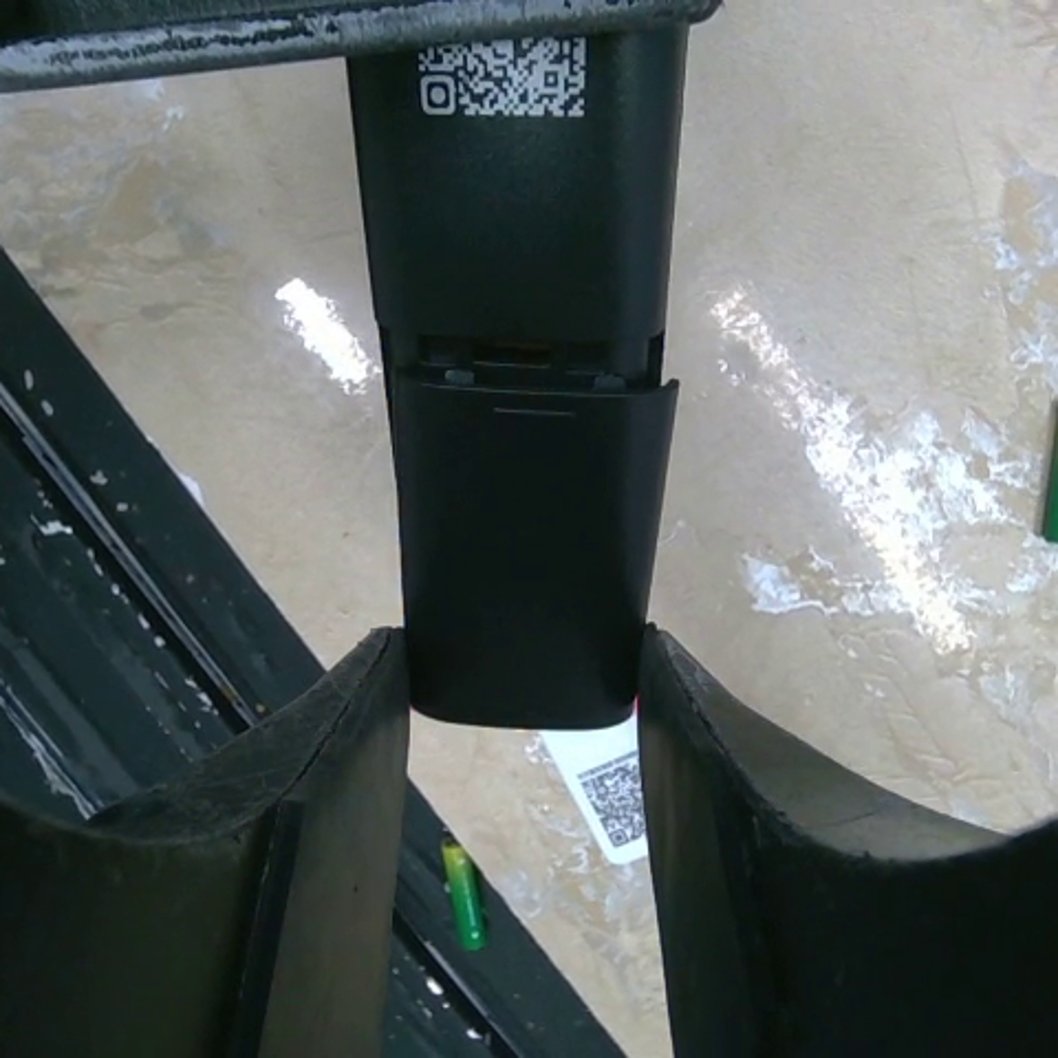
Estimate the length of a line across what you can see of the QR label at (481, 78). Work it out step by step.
Real size ~ 1.8 cm
Edges: (419, 78), (585, 78)
Size in pixels = 585 - 419 = 166 px
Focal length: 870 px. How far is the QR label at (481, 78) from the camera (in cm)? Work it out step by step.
Depth = focal length * real size / size in pixels = 870 * 1.8 / 166 = 9.4 cm
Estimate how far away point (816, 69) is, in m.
0.250
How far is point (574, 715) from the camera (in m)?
0.143
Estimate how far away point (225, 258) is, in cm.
27.5
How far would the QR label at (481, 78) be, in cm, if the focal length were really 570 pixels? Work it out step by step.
Depth = focal length * real size / size in pixels = 570 * 1.8 / 166 = 6.2 cm
